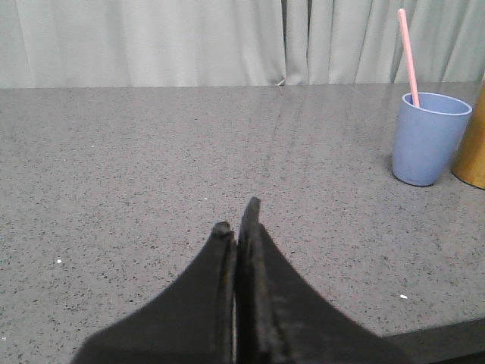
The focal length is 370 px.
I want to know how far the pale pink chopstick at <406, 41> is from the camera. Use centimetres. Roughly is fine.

Around 46 centimetres

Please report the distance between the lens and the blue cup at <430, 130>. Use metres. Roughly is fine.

Around 0.44 metres

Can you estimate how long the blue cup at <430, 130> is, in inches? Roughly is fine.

Around 5 inches

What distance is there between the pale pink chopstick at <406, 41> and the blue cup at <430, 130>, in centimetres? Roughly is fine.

Around 12 centimetres

